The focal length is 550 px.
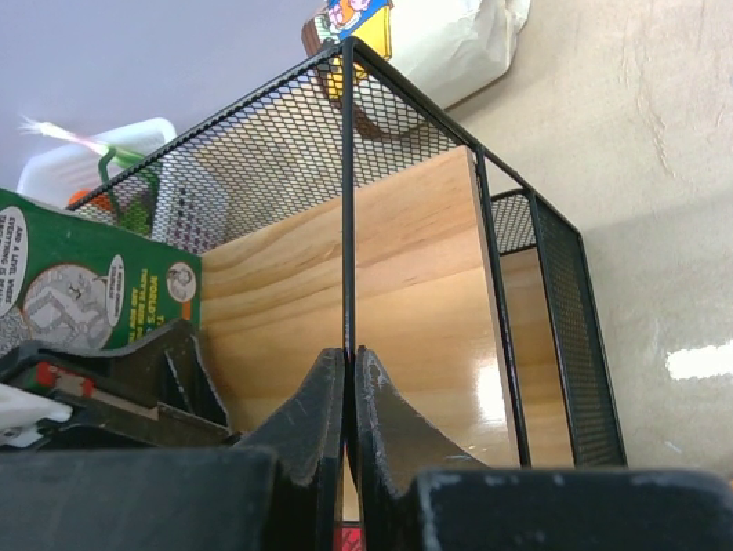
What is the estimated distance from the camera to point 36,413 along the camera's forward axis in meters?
0.156

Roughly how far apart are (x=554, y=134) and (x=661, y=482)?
0.388m

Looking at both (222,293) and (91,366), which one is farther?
(222,293)

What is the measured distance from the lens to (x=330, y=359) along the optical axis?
13.2cm

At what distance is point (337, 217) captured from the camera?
265 millimetres

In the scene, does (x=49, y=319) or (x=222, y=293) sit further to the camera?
(x=222, y=293)

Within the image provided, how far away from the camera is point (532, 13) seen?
0.415 m

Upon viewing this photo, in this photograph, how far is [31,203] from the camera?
0.232 meters

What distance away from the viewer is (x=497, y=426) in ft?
0.648

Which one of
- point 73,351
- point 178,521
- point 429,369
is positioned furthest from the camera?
point 429,369

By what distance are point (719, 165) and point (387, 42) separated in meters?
0.218

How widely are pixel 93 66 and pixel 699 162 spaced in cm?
51.9

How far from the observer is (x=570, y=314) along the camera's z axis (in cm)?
28.1

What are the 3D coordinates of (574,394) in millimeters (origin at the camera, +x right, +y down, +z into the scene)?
(101, 58, 262)

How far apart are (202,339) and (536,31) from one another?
0.325m

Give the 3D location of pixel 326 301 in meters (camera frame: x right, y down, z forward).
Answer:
(-0.019, 0.013, 0.259)

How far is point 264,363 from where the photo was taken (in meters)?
0.277

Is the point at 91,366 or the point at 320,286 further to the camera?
the point at 320,286

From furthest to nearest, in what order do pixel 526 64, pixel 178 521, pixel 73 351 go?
pixel 526 64, pixel 73 351, pixel 178 521

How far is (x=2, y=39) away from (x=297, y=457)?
563 mm

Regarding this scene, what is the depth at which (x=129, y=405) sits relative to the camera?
18.7 centimetres

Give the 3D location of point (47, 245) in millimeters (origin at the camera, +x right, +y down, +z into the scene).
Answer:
(-142, -13, 237)

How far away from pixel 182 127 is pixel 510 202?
0.458m
